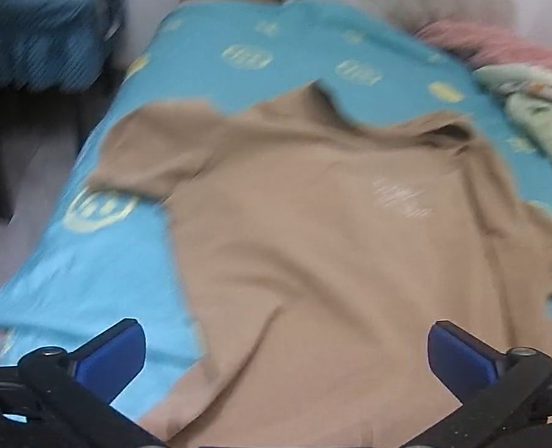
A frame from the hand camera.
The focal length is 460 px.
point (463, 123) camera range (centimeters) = 56.6
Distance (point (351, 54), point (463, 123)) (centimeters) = 35.4
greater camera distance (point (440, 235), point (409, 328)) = point (440, 235)
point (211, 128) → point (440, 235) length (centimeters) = 25.9
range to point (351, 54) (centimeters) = 84.2
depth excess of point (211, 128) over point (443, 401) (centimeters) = 14.8
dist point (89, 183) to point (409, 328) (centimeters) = 32.9
